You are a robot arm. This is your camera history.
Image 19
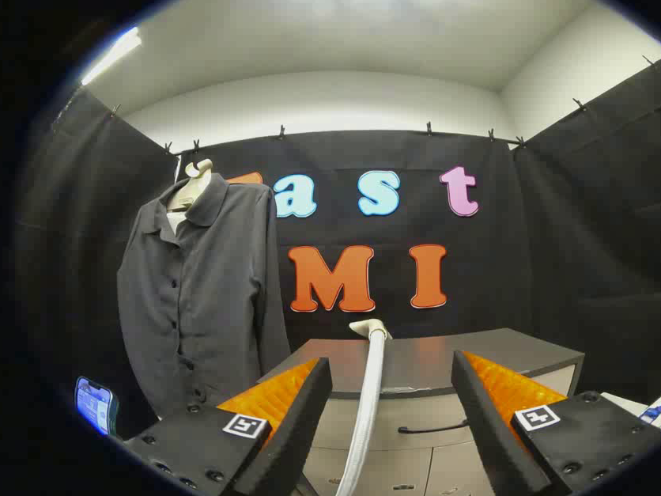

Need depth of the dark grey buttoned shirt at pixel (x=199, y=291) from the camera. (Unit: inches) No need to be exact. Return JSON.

{"value_in": 19}

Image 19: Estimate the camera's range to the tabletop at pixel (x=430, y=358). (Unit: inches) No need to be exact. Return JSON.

{"value_in": 17}

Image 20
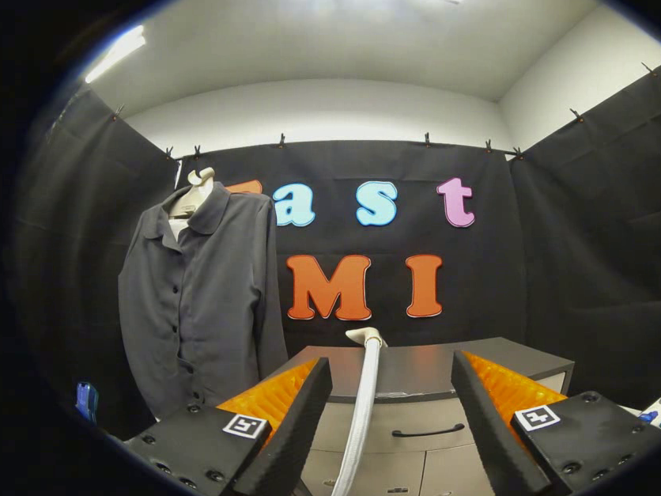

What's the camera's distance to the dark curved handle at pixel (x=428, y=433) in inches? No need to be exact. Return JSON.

{"value_in": 11}

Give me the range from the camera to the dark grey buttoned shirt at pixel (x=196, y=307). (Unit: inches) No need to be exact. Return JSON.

{"value_in": 20}

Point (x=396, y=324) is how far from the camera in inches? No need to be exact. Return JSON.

{"value_in": 44}

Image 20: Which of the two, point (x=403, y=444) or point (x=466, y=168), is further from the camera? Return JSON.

{"value": "point (x=466, y=168)"}

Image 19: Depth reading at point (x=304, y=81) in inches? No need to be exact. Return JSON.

{"value_in": 87}

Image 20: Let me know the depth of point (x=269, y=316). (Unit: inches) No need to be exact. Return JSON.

{"value_in": 20}

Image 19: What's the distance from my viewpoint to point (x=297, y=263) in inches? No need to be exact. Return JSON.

{"value_in": 48}

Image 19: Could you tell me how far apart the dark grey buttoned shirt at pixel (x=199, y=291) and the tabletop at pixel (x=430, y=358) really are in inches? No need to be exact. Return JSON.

{"value_in": 19}

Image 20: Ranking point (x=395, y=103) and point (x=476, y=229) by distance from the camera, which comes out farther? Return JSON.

{"value": "point (x=395, y=103)"}

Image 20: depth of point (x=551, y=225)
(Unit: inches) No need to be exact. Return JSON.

{"value_in": 36}

